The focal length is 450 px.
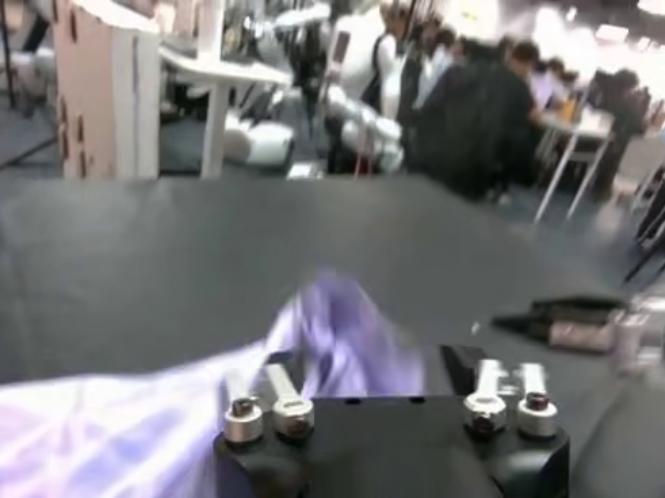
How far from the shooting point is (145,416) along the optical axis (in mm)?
261

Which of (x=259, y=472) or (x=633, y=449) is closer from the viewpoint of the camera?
(x=259, y=472)

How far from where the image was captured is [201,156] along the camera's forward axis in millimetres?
2889

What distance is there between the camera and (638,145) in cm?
374.5

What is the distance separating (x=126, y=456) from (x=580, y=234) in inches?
135.08

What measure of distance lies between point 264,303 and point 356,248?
171 millimetres

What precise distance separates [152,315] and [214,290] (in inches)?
2.44

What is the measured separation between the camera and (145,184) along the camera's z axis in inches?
22.17

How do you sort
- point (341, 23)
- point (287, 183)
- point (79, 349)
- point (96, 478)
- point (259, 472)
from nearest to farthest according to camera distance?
point (259, 472), point (96, 478), point (79, 349), point (287, 183), point (341, 23)

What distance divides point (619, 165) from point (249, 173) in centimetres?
332.9

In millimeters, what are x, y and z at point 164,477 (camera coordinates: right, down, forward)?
(-86, 117, 231)

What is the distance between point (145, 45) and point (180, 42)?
353mm

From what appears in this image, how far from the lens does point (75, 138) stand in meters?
1.541

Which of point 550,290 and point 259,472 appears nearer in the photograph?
point 259,472

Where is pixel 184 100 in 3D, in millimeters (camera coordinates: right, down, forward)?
(-1154, -1163, 3585)

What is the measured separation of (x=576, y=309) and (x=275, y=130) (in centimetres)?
282.1

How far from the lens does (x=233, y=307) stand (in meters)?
0.396

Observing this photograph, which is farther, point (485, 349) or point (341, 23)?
point (341, 23)

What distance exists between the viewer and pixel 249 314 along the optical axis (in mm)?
393

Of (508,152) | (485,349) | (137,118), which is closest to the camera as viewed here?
(485,349)

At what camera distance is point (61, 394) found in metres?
0.264

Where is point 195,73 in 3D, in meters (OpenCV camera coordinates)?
(-0.378, -0.486, 1.265)

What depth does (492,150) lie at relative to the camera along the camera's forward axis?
9.003ft
